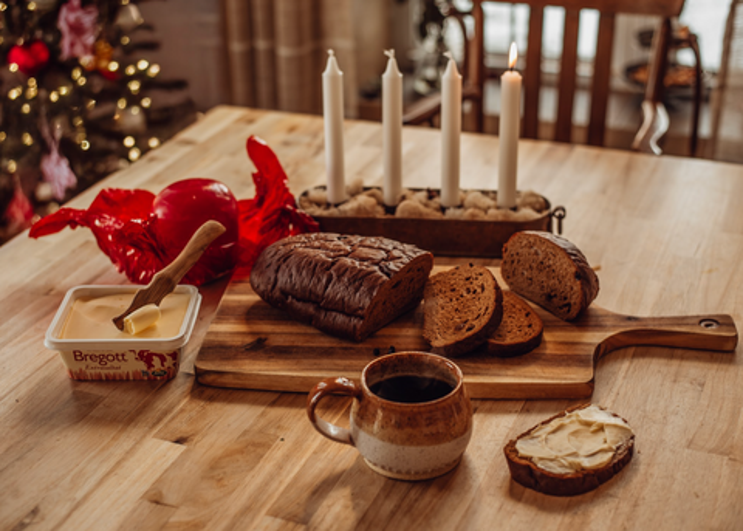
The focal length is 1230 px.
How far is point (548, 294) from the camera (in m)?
1.277
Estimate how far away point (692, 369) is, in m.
1.206
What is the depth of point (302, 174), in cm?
169.2
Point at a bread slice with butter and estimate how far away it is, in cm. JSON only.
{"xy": [571, 451], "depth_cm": 106.4}
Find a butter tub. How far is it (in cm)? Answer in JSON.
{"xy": [123, 347], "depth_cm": 116.5}
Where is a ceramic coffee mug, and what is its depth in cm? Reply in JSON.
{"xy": [403, 415], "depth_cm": 100.7}
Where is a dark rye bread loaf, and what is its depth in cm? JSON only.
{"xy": [342, 280], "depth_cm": 122.8}
